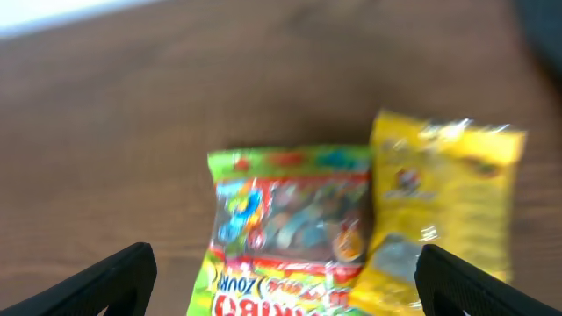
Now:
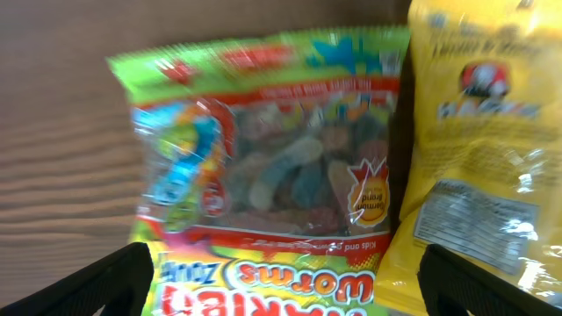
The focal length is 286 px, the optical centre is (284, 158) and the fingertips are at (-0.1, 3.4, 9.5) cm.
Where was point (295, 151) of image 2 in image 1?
[306, 212]
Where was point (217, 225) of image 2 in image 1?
[259, 254]
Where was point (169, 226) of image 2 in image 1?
[227, 254]
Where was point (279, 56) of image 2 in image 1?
[300, 158]
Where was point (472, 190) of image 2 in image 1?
[404, 240]
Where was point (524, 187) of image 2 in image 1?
[429, 238]
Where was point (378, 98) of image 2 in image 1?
[353, 185]
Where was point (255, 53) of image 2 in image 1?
[286, 156]
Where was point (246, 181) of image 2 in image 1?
[276, 228]
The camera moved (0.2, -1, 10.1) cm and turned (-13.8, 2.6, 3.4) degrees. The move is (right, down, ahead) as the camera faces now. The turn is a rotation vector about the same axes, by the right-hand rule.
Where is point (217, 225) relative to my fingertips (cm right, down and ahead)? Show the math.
Same point in image 1: (259, 254)
Lens distortion: small
Without the rotation = (259, 254) rotated by (13.8, -2.6, -3.4) degrees = (251, 184)
Parallax in y = 184 - 225 = -41 px
Pixels from centre = 184 - 158 = 26 px
Depth = (focal length × move down - pixels from centre × move ahead) / parallax = (286 × (-1) - 26 × 10.1) / (-41) = (-286 - 262.6) / (-41) = -548.6 / (-41) = 13.4 cm
Right of the camera = (x - centre x) × depth / focal length = (217 - 284) × 13.4 / 286 = -3.1 cm
Down from the camera = (y - centre y) × depth / focal length = (225 - 158) × 13.4 / 286 = 3.1 cm
From the fingertips = (right, down, depth) - fingertips = (-3.1, 3.1, 13.4) - (-0.1, 3.4, 9.5) = (-3.0, -0.3, 3.9) cm
Between the fingers? no
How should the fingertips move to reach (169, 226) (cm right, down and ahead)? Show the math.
Same point in image 1: (227, 254)
Lens distortion: small
Without the rotation = (227, 254) rotated by (13.8, -2.6, -3.4) degrees = (220, 186)
Parallax in x = 220 - 169 = 51 px
Pixels from centre = 220 - 284 = -64 px
Depth = (focal length × move right - pixels from centre × move ahead) / parallax = (286 × 0.2 - (-64) × 10.1) / 51 = (57.2 - (-646.4)) / 51 = 703.6 / 51 = 13.8 cm
Right of the camera = (x - centre x) × depth / focal length = (169 - 284) × 13.8 / 286 = -5.5 cm
Down from the camera = (y - centre y) × depth / focal length = (226 - 158) × 13.8 / 286 = 3.3 cm
From the fingertips = (right, down, depth) - fingertips = (-5.5, 3.3, 13.8) - (-0.1, 3.4, 9.5) = (-5.4, -0.1, 4.3) cm
Between the fingers? no
